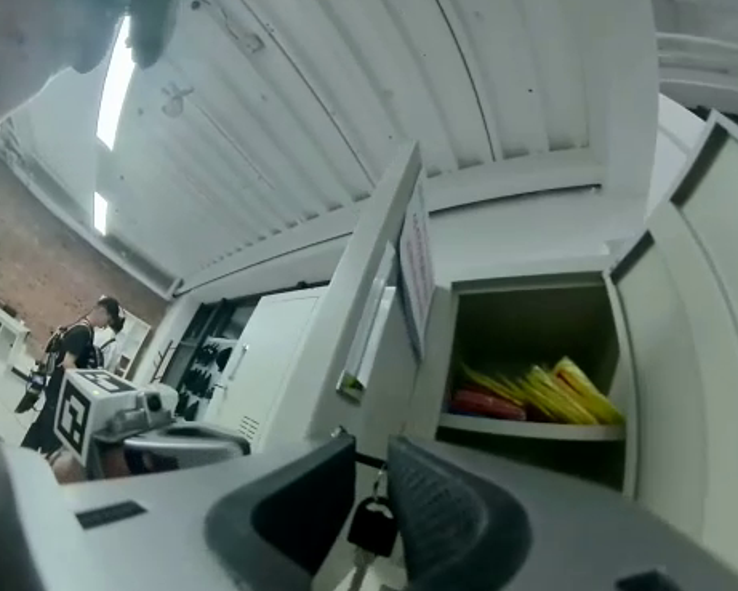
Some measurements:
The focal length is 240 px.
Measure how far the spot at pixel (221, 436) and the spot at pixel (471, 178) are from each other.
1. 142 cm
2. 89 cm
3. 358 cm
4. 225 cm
1
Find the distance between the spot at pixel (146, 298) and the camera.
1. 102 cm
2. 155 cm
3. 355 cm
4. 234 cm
3
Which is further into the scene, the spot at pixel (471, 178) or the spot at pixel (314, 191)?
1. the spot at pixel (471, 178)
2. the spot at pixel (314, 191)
2
